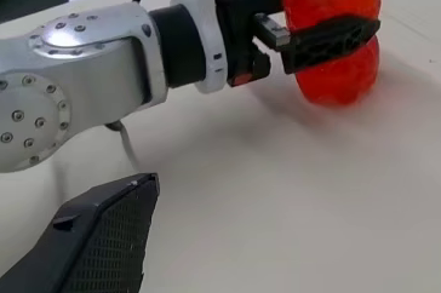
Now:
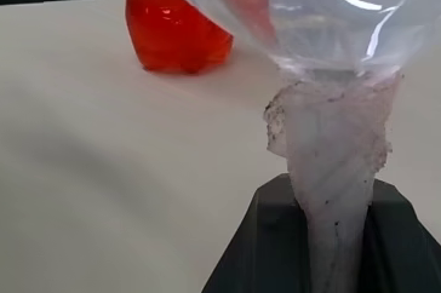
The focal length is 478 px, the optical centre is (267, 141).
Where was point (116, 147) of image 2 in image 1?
[290, 173]
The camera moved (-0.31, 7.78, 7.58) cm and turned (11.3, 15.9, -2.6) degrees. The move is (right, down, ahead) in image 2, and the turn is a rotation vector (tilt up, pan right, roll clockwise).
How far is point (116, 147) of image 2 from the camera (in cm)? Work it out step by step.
Match in image 1: (290, 173)
Lens distortion: small
With the camera's turn undone = (290, 173) rotated by (-11.3, -15.9, 2.6) degrees = (150, 271)
Parallax in y = 271 - 147 = 124 px
Pixels from centre = 271 - 141 = 130 px
Depth = (focal length * move down - pixels from centre * move ahead) / parallax = (478 * 7.78 - 130 * 7.58) / 124 = (3718.84 - 985.4) / 124 = 2733.44 / 124 = 22.0 cm
